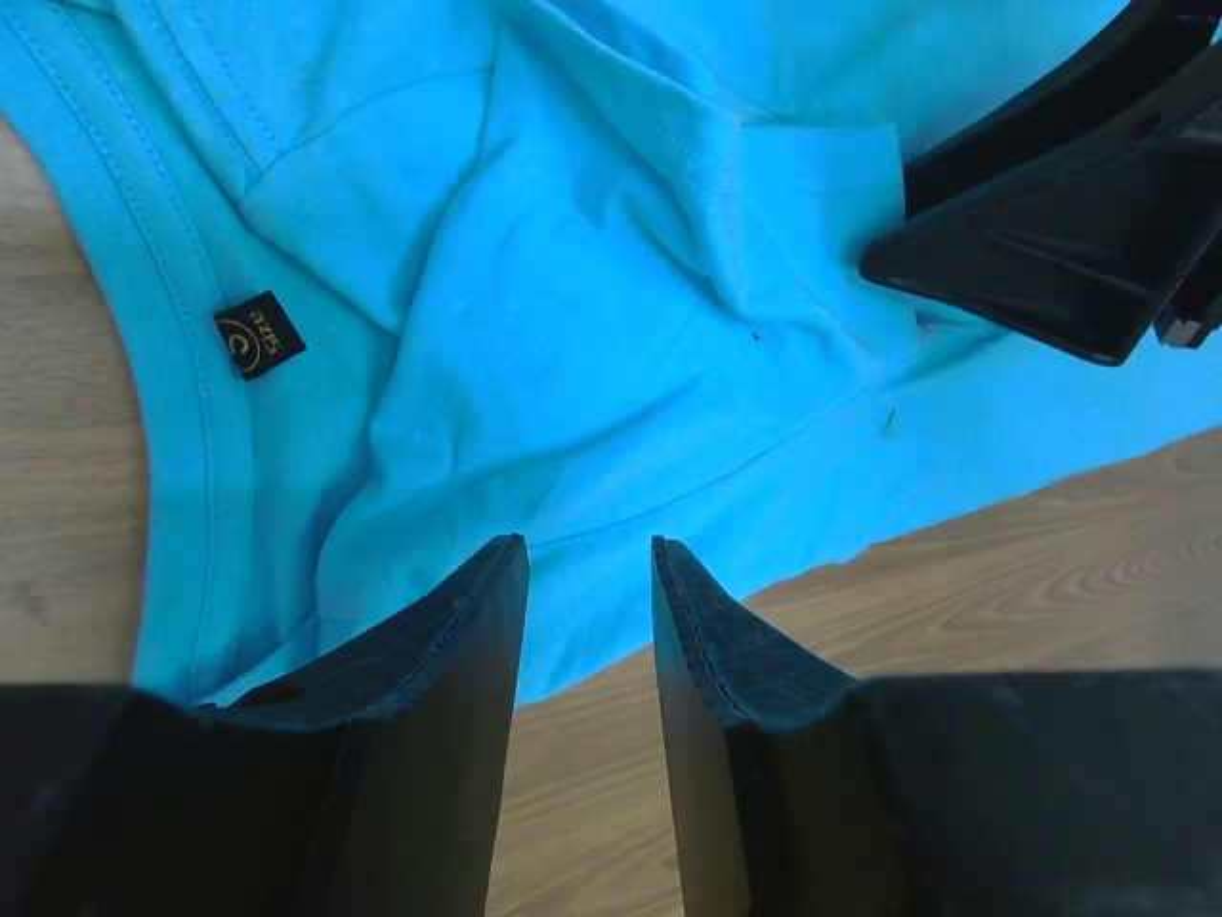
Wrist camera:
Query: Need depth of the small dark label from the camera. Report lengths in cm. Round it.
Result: 17
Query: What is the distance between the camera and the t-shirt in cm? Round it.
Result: 20
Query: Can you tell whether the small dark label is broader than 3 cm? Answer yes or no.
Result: No
